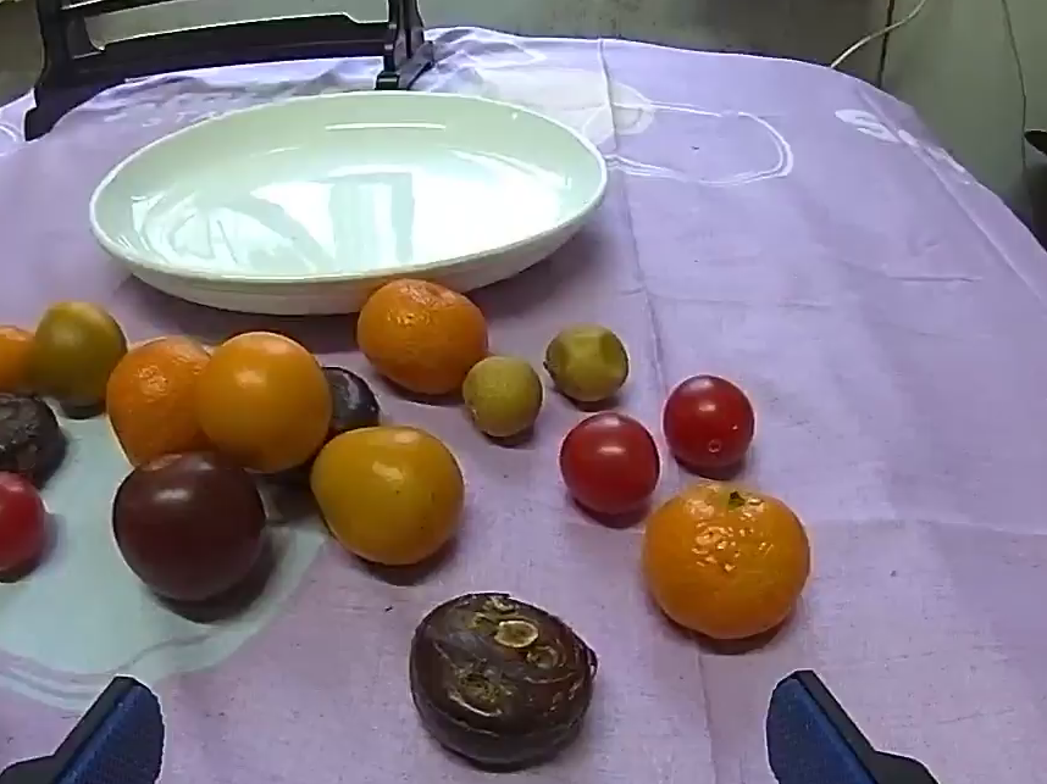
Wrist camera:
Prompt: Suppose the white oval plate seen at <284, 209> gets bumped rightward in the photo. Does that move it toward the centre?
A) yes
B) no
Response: A)

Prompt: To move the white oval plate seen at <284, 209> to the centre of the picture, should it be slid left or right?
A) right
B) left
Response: A)

